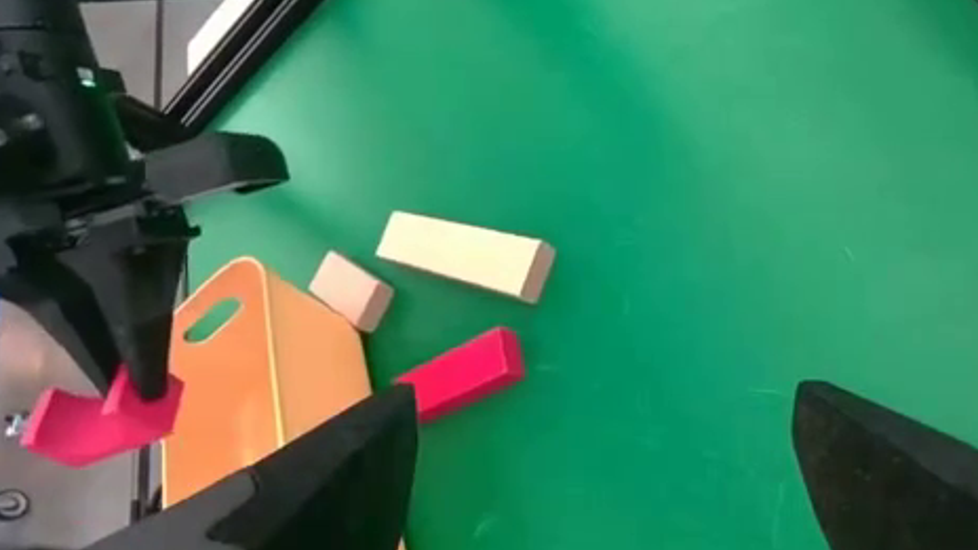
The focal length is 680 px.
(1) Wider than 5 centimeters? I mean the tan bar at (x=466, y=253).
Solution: no
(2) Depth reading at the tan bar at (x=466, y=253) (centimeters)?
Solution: 35.4 centimeters
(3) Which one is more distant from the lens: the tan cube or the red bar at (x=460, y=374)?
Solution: the tan cube
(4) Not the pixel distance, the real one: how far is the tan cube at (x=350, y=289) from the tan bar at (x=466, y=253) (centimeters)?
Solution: 9.0 centimeters
